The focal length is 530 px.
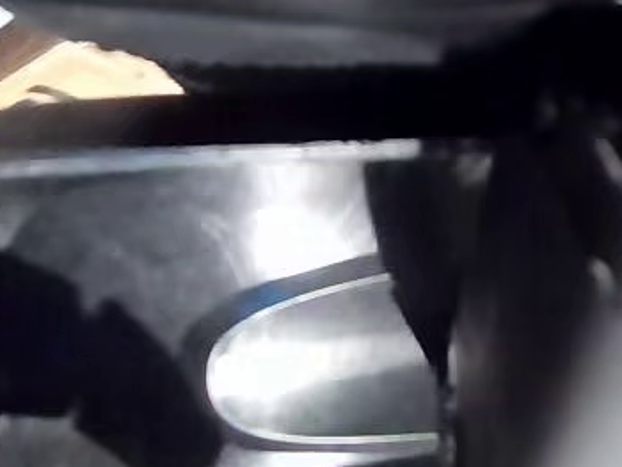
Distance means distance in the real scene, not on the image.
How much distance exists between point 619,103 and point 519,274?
0.021m

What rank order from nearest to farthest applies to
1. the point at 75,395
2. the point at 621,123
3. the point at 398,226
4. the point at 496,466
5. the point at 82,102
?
the point at 621,123 → the point at 496,466 → the point at 82,102 → the point at 398,226 → the point at 75,395

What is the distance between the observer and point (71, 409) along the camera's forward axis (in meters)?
0.233

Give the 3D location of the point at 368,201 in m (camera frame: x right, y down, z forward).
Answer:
(0.021, -0.011, 0.188)

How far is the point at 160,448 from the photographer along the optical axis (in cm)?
25.3

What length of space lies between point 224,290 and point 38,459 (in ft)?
0.364

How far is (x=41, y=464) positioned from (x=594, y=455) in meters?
0.247

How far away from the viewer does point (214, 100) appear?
9.1 cm

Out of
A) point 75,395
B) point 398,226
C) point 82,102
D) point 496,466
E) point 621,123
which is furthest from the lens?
point 75,395

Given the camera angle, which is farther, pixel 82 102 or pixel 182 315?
pixel 182 315

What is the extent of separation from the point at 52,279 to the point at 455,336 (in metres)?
0.167

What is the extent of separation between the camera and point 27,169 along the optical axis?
0.277ft

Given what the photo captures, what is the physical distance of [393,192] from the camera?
176 millimetres

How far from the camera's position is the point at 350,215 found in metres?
0.194

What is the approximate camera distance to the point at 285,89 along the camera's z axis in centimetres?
8.4

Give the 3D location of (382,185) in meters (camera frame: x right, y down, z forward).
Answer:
(0.025, -0.016, 0.177)

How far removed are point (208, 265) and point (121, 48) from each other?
152mm

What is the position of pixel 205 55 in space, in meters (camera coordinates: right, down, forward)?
(-0.012, -0.021, 0.062)

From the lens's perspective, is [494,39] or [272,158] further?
[272,158]

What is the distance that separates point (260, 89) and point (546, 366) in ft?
0.196

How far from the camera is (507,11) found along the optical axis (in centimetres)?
4.5

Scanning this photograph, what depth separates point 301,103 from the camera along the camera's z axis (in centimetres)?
8.4
